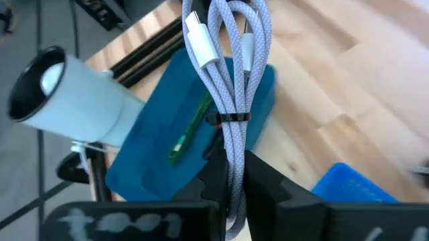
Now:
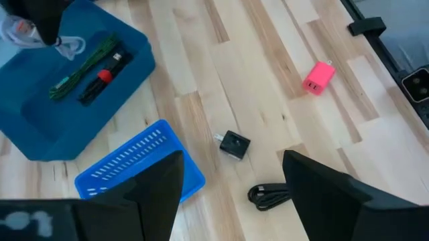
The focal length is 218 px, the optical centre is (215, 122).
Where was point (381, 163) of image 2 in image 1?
out of view
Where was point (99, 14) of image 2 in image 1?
hidden
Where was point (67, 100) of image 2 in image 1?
[186, 160]
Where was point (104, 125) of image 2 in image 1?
hidden
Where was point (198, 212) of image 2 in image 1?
out of view
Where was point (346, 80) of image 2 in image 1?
out of view
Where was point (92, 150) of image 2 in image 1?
hidden
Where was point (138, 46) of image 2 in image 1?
hidden
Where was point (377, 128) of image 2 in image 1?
out of view
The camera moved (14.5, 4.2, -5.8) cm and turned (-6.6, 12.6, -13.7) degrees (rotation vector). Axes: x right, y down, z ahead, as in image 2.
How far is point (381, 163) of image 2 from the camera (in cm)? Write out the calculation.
Match in image 1: out of view, so can't triangulate
Depth by eye ≈ 32.4 cm
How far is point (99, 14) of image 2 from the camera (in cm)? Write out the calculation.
Match in image 1: hidden, so can't triangulate
Depth by eye ≈ 40.1 cm
